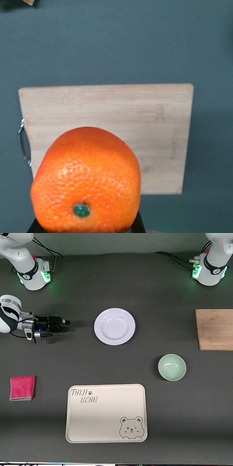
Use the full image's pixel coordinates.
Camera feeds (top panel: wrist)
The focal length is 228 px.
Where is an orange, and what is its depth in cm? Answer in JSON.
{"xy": [87, 185], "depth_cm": 11.7}
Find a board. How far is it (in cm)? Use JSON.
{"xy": [108, 108], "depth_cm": 43.9}
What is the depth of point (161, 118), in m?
0.441
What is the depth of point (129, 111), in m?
0.439
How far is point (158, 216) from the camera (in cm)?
54.7
